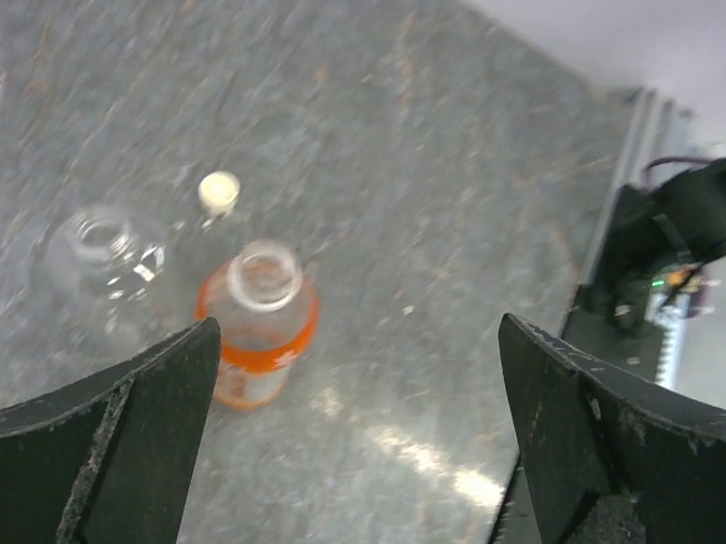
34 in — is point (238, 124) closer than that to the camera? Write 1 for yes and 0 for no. 1
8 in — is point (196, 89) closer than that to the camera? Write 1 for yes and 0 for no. 0
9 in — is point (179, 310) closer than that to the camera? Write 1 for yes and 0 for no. 0
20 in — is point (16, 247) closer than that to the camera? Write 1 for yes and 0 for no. 1
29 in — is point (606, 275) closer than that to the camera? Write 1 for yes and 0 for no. 1
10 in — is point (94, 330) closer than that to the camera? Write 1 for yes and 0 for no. 0
